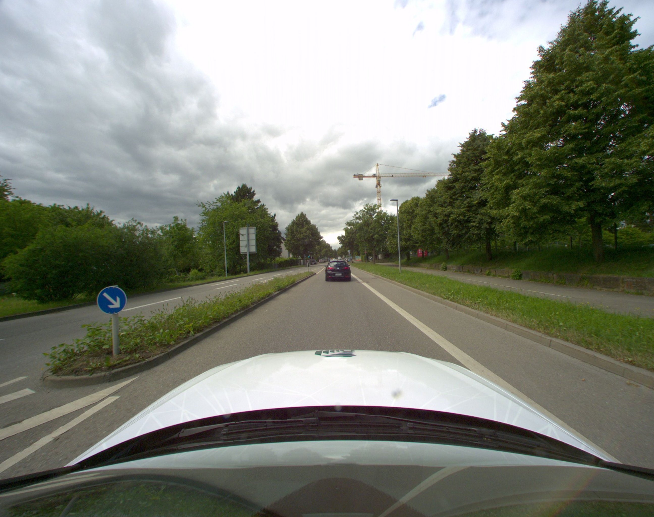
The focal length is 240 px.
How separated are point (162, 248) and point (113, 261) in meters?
2.54

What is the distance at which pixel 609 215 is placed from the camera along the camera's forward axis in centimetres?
1211

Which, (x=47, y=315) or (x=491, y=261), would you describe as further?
(x=491, y=261)

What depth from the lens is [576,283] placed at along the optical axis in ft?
40.3

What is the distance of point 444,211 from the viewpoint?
20493 millimetres

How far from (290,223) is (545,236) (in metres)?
52.0

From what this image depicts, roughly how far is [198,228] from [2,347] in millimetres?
35626

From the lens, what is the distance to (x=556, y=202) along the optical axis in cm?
1167

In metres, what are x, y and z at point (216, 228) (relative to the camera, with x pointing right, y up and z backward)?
(-16.44, 3.97, -34.99)

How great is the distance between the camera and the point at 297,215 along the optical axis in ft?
199

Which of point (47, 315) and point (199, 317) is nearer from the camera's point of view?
point (199, 317)

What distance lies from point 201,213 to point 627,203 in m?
39.2

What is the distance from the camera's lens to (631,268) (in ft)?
36.2

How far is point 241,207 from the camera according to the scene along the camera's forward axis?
1483 inches

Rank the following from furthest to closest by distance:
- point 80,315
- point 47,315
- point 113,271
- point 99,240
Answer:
1. point 113,271
2. point 99,240
3. point 47,315
4. point 80,315

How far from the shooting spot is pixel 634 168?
31.9 ft

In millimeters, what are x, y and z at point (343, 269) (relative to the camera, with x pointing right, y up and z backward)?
(765, -823, -15783)

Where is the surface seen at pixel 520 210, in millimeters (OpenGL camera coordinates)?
(9254, 2274, -12004)

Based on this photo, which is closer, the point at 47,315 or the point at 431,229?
the point at 47,315

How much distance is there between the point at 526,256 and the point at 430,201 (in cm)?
1261

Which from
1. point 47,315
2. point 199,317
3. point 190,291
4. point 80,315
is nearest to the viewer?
point 199,317

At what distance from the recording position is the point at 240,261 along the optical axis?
36.3 meters

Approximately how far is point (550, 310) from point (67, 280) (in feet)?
56.5
